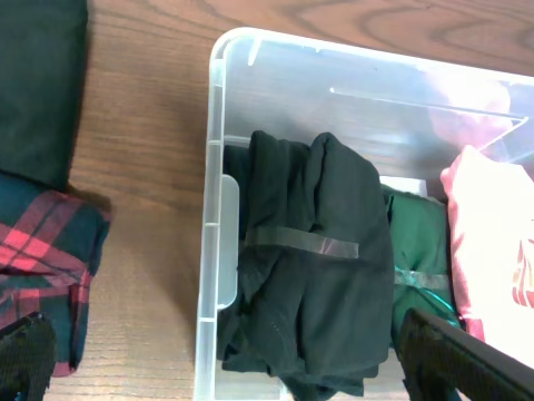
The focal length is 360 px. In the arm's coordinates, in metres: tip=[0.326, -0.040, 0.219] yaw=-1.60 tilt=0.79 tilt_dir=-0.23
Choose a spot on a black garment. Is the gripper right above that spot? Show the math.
Black garment: pixel (304, 323)
Going straight down, the gripper lands at: (165, 319)
Error right in the picture ≈ 0.083 m
Error up in the picture ≈ -0.001 m
Picture right, in the arm's axes = (cos(yaw), sin(yaw)) = (cos(-1.60), sin(-1.60)) = (-0.029, -1.000)
Picture up, in the arm's axes = (-sin(yaw), cos(yaw)) = (1.000, -0.029)
Move = error right × picture right + error up × picture up = 0.083 × (-0.029, -1.000) + (-0.001) × (1.000, -0.029) = (-0.003, -0.083) m
Goal = tip + move = (0.326, -0.040) + (-0.003, -0.083) = (0.323, -0.123) m
Distance to move = √((-0.003)² + (-0.083)²) = 0.083 m
Lined up (within 0.02 m)? 0.083 ≥ 0.02, so no
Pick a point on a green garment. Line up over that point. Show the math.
Green garment: pixel (415, 213)
Going straight down, the gripper lands at: (165, 319)
Error right in the picture ≈ 0.203 m
Error up in the picture ≈ 0.088 m
Picture right, in the arm's axes = (cos(yaw), sin(yaw)) = (cos(-1.60), sin(-1.60)) = (-0.029, -1.000)
Picture up, in the arm's axes = (-sin(yaw), cos(yaw)) = (1.000, -0.029)
Move = error right × picture right + error up × picture up = 0.203 × (-0.029, -1.000) + 0.088 × (1.000, -0.029) = (0.082, -0.206) m
Goal = tip + move = (0.326, -0.040) + (0.082, -0.206) = (0.408, -0.246) m
Distance to move = √(0.082² + (-0.206)²) = 0.222 m
Lined up already (within 0.02 m)? 0.222 ≥ 0.02, so no
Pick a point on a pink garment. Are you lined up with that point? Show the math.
Pink garment: pixel (512, 272)
Going straight down, the gripper lands at: (165, 319)
Error right in the picture ≈ 0.281 m
Error up in the picture ≈ 0.040 m
Picture right, in the arm's axes = (cos(yaw), sin(yaw)) = (cos(-1.60), sin(-1.60)) = (-0.029, -1.000)
Picture up, in the arm's axes = (-sin(yaw), cos(yaw)) = (1.000, -0.029)
Move = error right × picture right + error up × picture up = 0.281 × (-0.029, -1.000) + 0.040 × (1.000, -0.029) = (0.032, -0.282) m
Goal = tip + move = (0.326, -0.040) + (0.032, -0.282) = (0.358, -0.322) m
Distance to move = √(0.032² + (-0.282)²) = 0.284 m
Lined up (within 0.02 m)? 0.284 ≥ 0.02, so no
